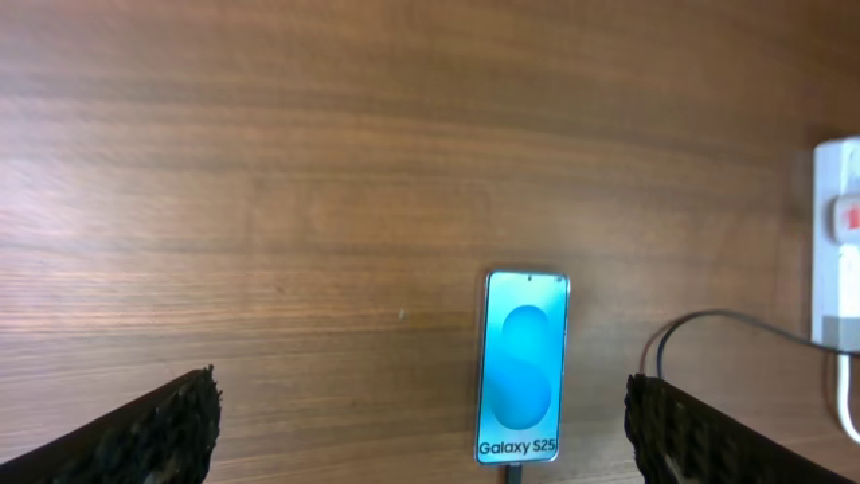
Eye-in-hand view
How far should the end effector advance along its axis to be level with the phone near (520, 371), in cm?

18.5

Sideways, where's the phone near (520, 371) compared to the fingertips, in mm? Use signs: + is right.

69

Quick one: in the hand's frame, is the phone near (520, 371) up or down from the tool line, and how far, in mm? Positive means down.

162

